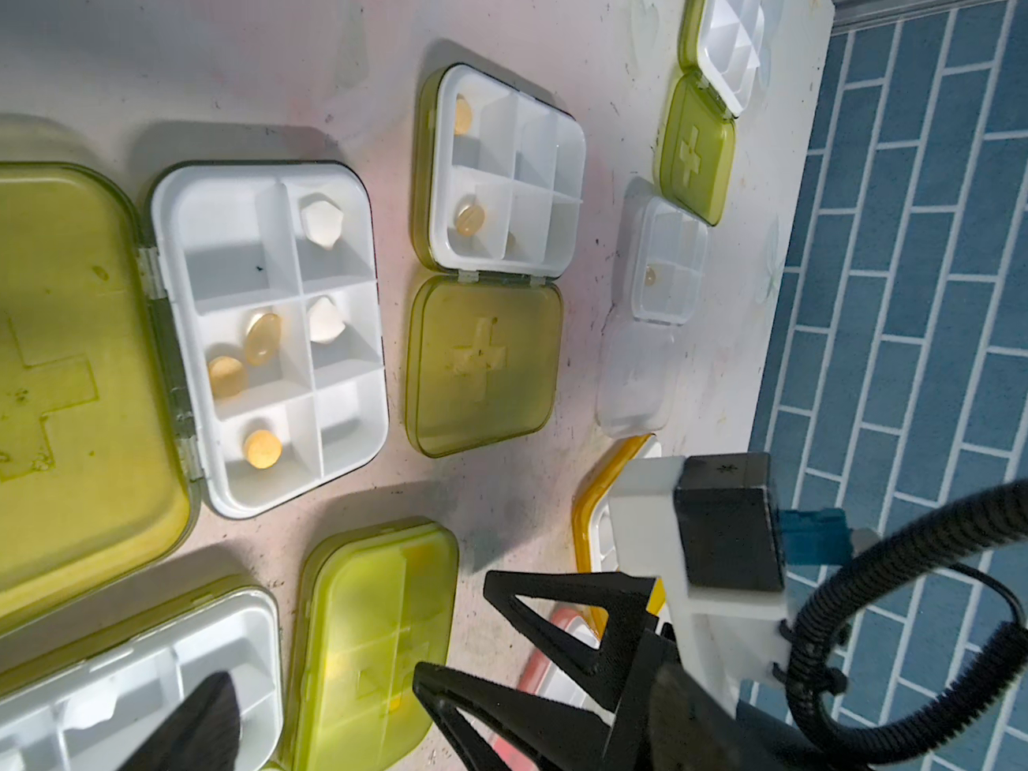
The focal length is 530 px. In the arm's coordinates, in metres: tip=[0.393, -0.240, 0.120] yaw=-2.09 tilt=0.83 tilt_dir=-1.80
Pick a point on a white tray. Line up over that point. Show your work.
White tray: pixel (97, 705)
Where the gripper would land: (223, 502)
Offset right in the image ≈ -0.036 m
Offset up in the image ≈ -0.047 m
Image right, in the arm's axes = (cos(yaw), sin(yaw)) = (cos(-2.09), sin(-2.09)) = (-0.496, -0.868)
Image up, in the arm's axes = (-sin(yaw), cos(yaw)) = (0.868, -0.496)
Move = offset right × image right + offset up × image up = -0.036 × (-0.496, -0.868) + (-0.047) × (0.868, -0.496) = (-0.023, 0.055) m
New position = tip + move = (0.393, -0.240) + (-0.023, 0.055) = (0.370, -0.185) m
Distance to move = √((-0.023)² + 0.055²) = 0.060 m
Lined up to begin with (within 0.02 m)? 0.060 ≥ 0.02, so no
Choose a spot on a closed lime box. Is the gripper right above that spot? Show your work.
Closed lime box: pixel (373, 649)
Where the gripper would land: (223, 502)
Offset right in the image ≈ 0.055 m
Offset up in the image ≈ -0.082 m
Image right, in the arm's axes = (cos(yaw), sin(yaw)) = (cos(-2.09), sin(-2.09)) = (-0.496, -0.868)
Image up, in the arm's axes = (-sin(yaw), cos(yaw)) = (0.868, -0.496)
Move = offset right × image right + offset up × image up = 0.055 × (-0.496, -0.868) + (-0.082) × (0.868, -0.496) = (-0.098, -0.007) m
New position = tip + move = (0.393, -0.240) + (-0.098, -0.007) = (0.295, -0.247) m
Distance to move = √((-0.098)² + (-0.007)²) = 0.098 m
Lined up (within 0.02 m)? 0.098 ≥ 0.02, so no
